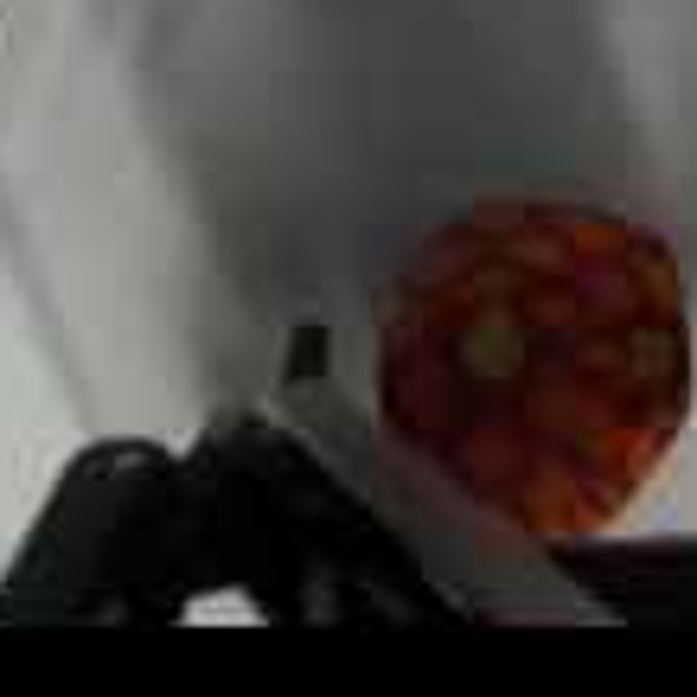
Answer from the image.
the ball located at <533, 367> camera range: 14 centimeters.
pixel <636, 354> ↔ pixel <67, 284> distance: 13 centimeters.
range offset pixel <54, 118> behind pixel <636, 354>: 3 centimeters.
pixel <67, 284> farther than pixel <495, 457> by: 5 centimeters.
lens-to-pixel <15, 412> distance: 20 centimeters.
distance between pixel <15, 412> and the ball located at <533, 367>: 13 centimeters.
